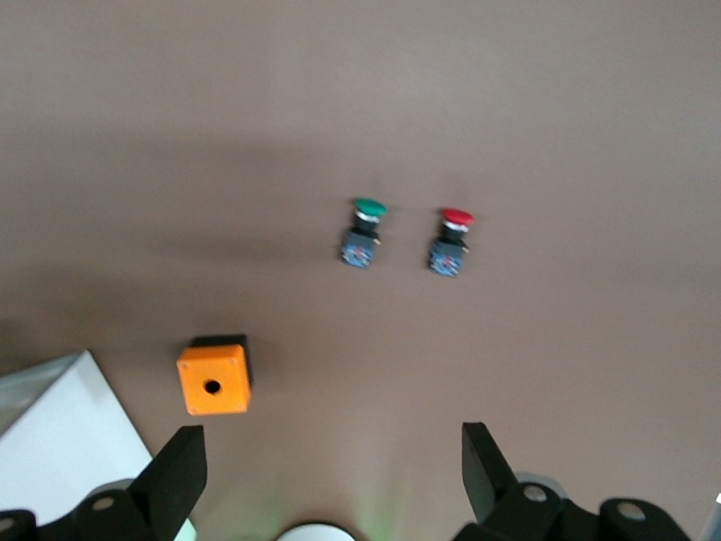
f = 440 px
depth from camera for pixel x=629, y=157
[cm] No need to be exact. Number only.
53
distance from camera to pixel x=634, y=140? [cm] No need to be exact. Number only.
52
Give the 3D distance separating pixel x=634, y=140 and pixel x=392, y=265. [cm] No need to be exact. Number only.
33
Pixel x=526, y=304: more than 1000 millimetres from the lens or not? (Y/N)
N
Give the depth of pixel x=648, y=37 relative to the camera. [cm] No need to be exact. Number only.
48
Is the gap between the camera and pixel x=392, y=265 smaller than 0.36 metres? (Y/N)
N
